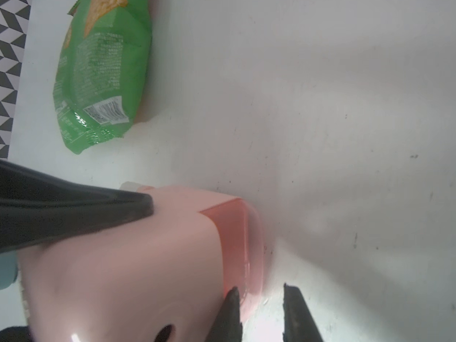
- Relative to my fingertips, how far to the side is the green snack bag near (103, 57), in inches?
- It's 4.1 in left.
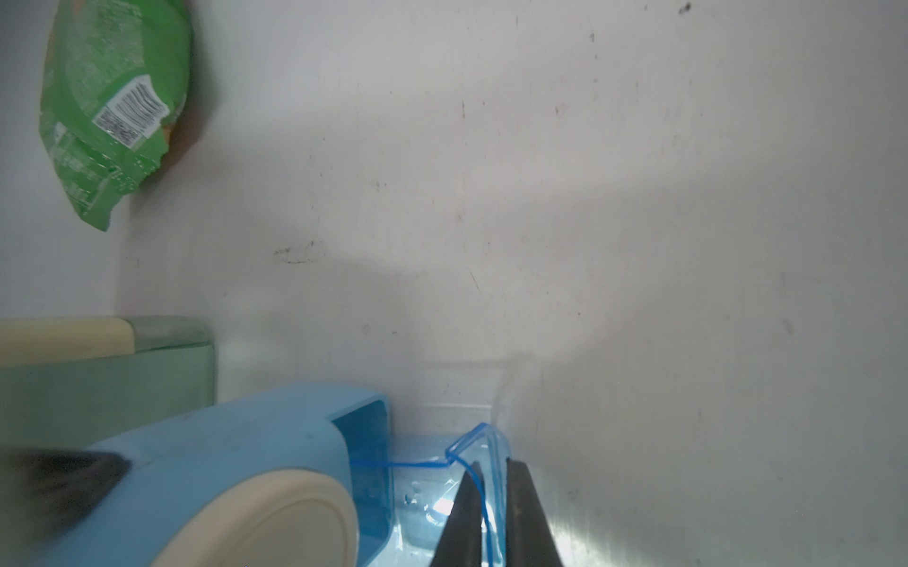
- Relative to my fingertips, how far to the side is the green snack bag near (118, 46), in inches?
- It's 7.2 in left.
